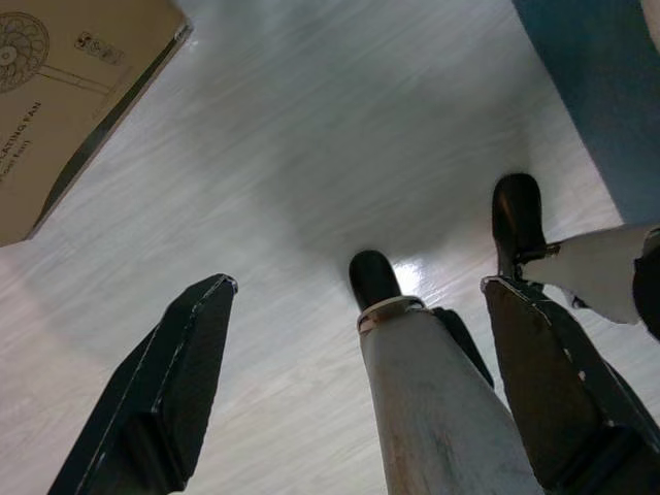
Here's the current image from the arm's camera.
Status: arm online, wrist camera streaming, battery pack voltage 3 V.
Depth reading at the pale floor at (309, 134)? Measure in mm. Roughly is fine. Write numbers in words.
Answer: five hundred ninety-two millimetres
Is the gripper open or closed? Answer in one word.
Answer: Open
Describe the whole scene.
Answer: The camera looks down past two dark gripper fingers at a pale, wood-look surface. A brown cardboard box with a fan drawing and printed text is at the top left, and a flat blue-grey area is at the top right. Pale cylindrical parts with dark rounded ends reach in from the bottom and the right.
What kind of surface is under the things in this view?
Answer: It is a smooth, pale grey surface with a streaky, wood-like grain.
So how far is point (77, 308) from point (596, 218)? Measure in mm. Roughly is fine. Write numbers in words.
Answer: seven hundred seventy-six millimetres
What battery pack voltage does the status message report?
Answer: 3 V
